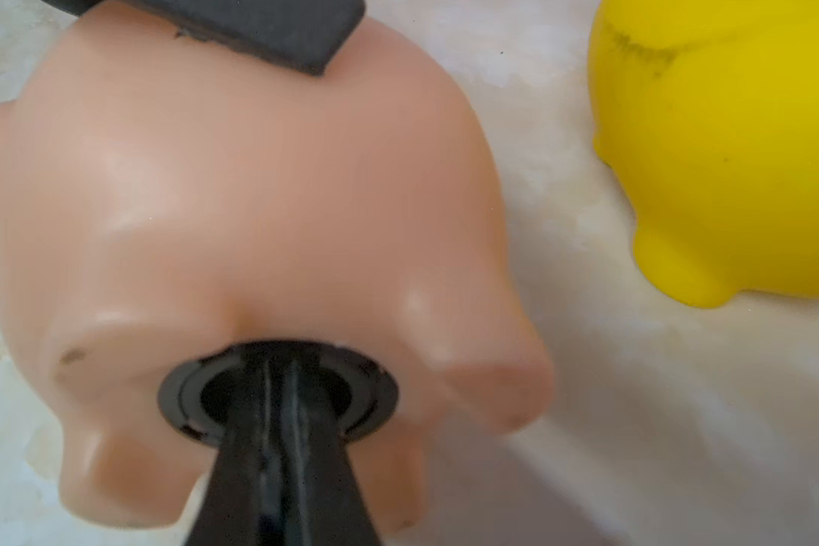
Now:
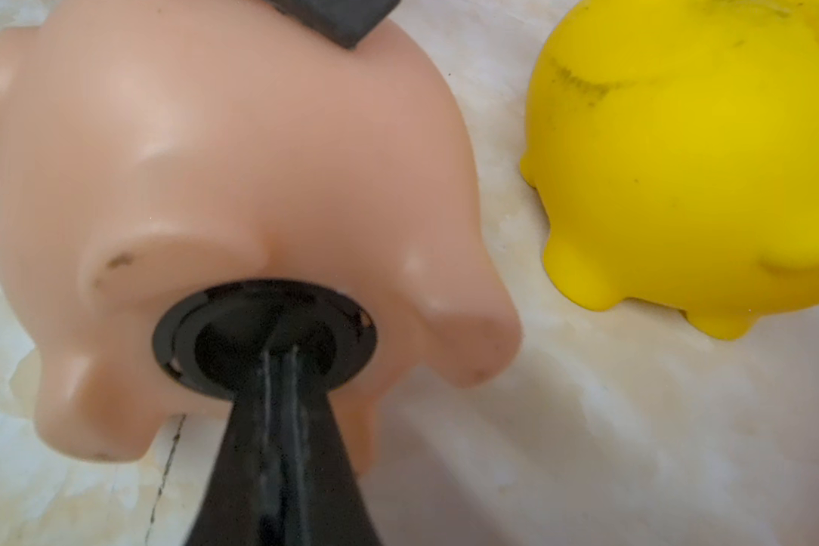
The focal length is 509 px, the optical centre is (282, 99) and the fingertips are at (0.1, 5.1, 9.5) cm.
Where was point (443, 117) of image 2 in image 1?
[447, 126]
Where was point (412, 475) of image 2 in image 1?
[510, 516]
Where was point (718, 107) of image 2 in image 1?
out of view
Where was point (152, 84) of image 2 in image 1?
[102, 155]
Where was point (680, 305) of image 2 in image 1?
[816, 294]
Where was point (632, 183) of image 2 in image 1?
[722, 163]
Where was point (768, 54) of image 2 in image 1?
out of view
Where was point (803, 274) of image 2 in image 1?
out of view
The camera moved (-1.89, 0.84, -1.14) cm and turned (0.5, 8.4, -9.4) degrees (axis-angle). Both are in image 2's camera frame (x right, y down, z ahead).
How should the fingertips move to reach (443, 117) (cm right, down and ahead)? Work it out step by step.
Same point in image 1: (447, 126)
Lens distortion: small
Corrected for the turn = (447, 126) rotated by (-0.5, -8.4, 9.4) degrees = (361, 149)
Disparity in x = 361 − 443 = -82 px
Pixels from centre = 361 − 282 = 79 px
Depth = (focal length × move right − pixels from centre × move ahead) / disparity = (509 × (-1.89) − 79 × (-1.14)) / (-82) = (-962.01 − (-90.06)) / (-82) = -871.95 / (-82) = 10.6 cm
Right of the camera = (x − centre x) × depth / focal length = (443 − 282) × 10.6 / 509 = 3.4 cm
Down from the camera = (y − centre y) × depth / focal length = (117 − 99) × 10.6 / 509 = 0.4 cm
Offset = (right, down, depth) − fingertips = (3.4, 0.4, 10.6) − (0.1, 5.1, 9.5) = (3.3, -4.7, 1.1) cm
If I closed now, would that point be between the fingertips? no
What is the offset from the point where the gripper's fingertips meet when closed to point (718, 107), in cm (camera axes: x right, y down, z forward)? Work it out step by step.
Same point in image 1: out of view, so can't triangulate
Depth ≈ 14.0 cm
Right of the camera = (x − centre x) × depth / focal length = (718 − 282) × 14.0 / 509 = 12.0 cm
Down from the camera = (y − centre y) × depth / focal length = (107 − 99) × 14.0 / 509 = 0.2 cm
Offset = (right, down, depth) − fingertips = (12.0, 0.2, 14.0) − (0.1, 5.1, 9.5) = (11.9, -4.9, 4.5) cm
If I closed now, would that point be between the fingertips? no
